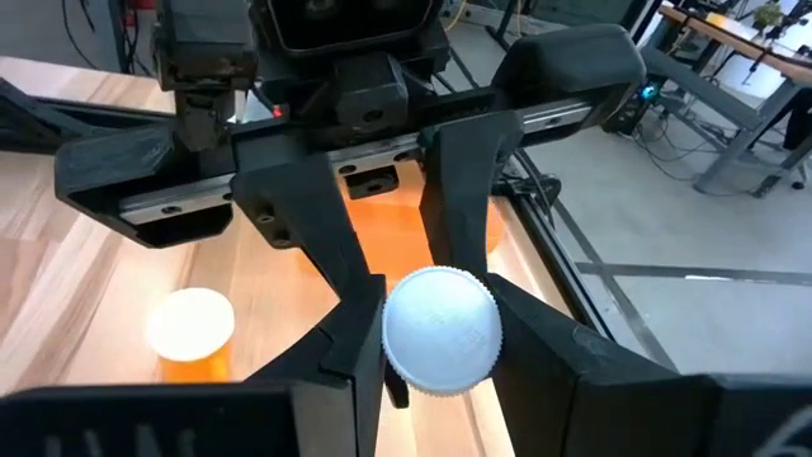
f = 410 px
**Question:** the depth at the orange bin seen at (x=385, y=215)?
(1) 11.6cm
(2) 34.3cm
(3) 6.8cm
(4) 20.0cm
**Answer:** 2

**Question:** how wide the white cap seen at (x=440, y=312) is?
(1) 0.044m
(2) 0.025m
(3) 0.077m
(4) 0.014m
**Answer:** 2

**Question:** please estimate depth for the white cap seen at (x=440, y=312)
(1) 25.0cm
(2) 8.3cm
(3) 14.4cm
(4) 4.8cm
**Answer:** 2

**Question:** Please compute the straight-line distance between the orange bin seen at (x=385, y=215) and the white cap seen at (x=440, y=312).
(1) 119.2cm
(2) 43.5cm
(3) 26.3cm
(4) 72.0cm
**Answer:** 3

